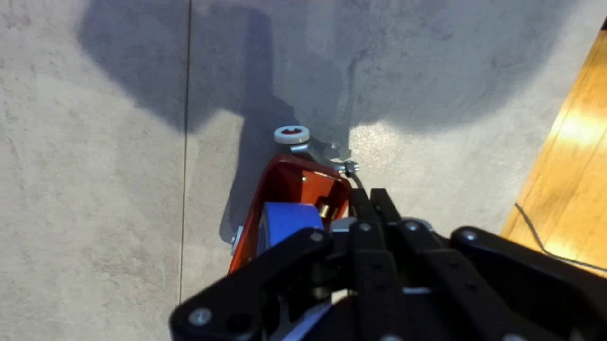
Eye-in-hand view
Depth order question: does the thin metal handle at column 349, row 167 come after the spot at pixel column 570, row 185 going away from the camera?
No.
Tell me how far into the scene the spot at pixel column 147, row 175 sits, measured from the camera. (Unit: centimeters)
About 22.9 cm.
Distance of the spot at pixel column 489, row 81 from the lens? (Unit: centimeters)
About 20.7 cm.
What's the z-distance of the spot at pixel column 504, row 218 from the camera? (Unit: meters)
About 0.244 m.
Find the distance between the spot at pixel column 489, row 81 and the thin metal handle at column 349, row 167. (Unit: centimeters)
About 9.7 cm.
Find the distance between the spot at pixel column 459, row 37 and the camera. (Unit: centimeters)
About 19.7 cm.
